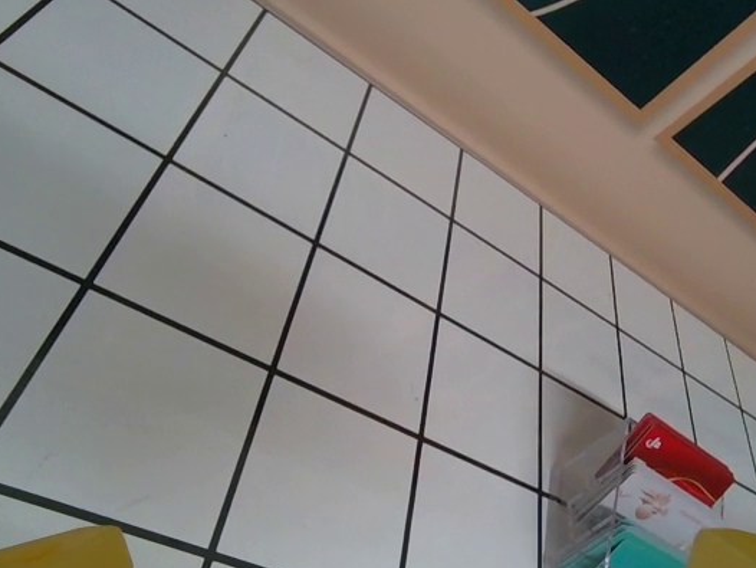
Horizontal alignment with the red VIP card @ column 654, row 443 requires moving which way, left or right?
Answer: Right!
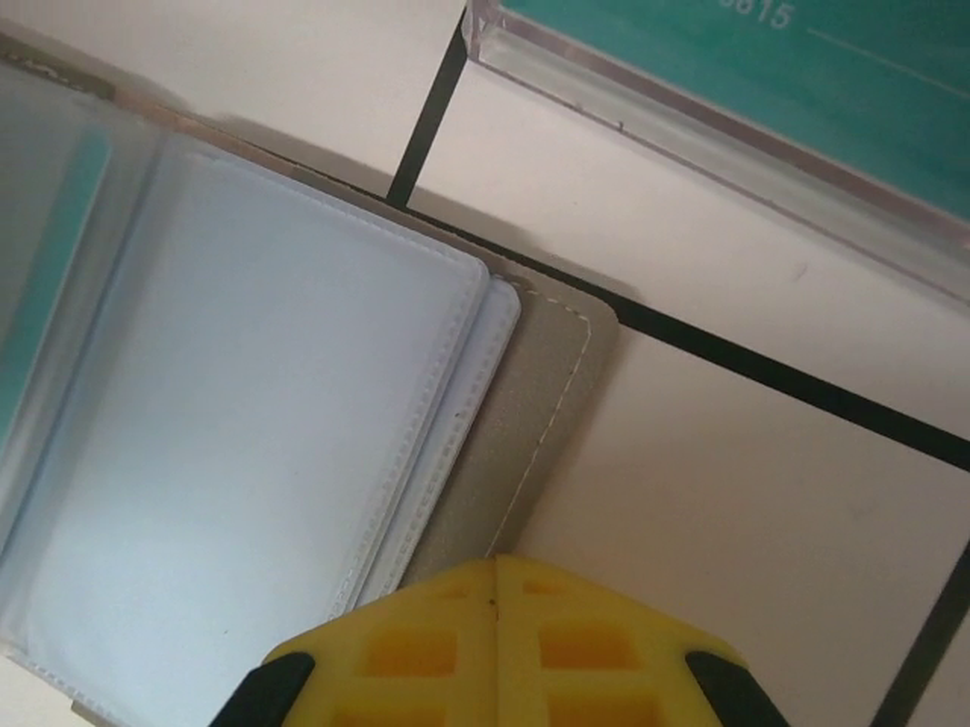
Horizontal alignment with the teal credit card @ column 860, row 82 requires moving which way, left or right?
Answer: Right!
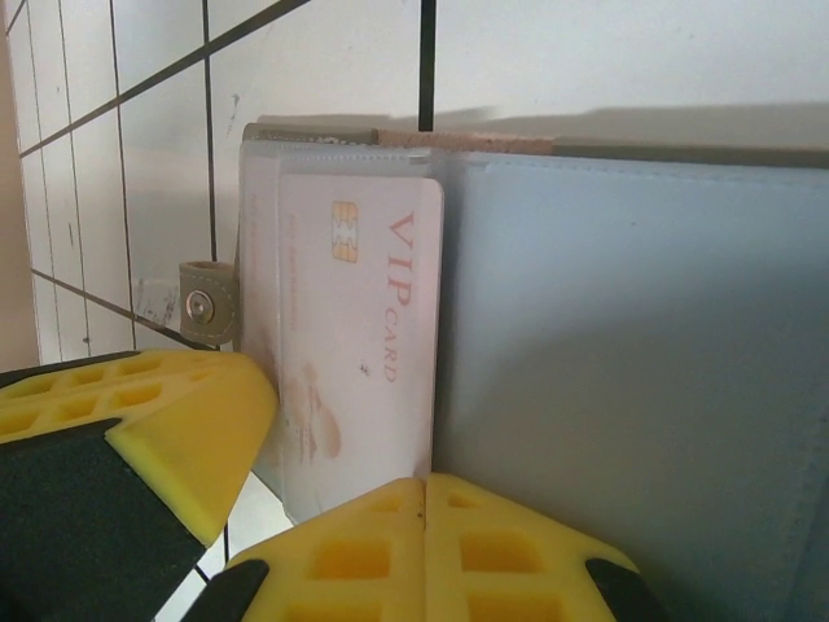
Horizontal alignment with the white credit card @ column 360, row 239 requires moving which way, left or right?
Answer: Left!
